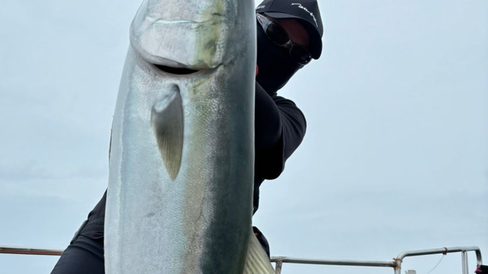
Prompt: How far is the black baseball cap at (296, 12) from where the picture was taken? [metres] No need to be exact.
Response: approximately 1.95m

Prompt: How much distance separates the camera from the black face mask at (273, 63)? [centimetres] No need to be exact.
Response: approximately 203cm

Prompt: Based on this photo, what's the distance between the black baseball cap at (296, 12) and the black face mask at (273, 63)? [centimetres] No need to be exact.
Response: approximately 14cm

